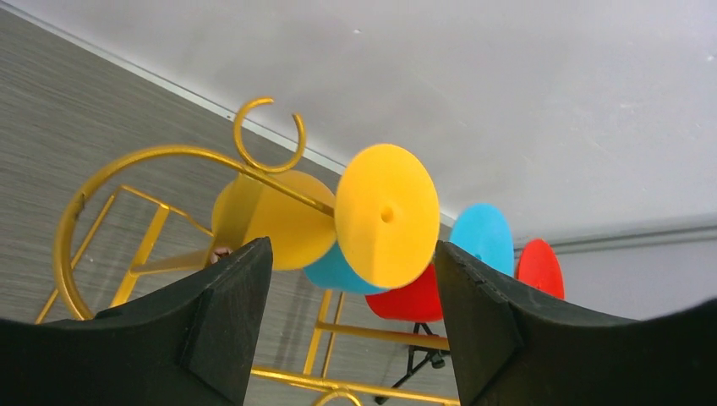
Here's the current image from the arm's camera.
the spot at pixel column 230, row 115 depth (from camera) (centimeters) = 52.9
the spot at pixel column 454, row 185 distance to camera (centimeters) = 66.4
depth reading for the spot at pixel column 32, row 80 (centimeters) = 38.5
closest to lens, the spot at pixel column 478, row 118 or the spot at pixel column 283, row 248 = spot at pixel column 283, row 248
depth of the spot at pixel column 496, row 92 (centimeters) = 43.3
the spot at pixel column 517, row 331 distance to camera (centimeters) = 7.4
